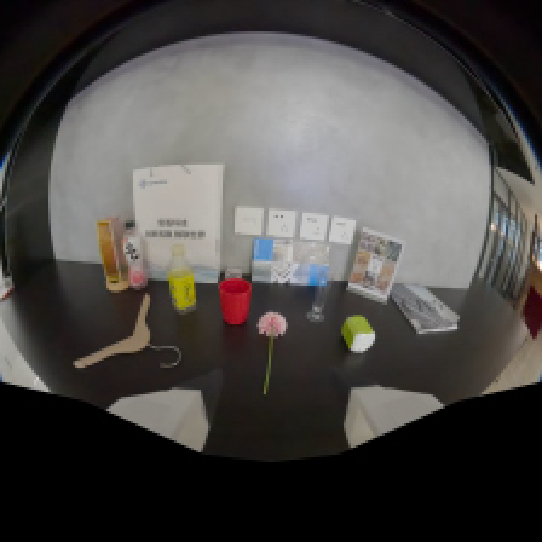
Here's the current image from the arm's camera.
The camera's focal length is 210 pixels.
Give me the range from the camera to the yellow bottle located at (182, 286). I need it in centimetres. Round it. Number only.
46
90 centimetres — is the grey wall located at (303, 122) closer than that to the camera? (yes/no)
Yes.
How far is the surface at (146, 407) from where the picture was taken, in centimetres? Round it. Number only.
7
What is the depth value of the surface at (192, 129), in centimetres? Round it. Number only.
50
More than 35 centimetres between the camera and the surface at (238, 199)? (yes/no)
Yes.
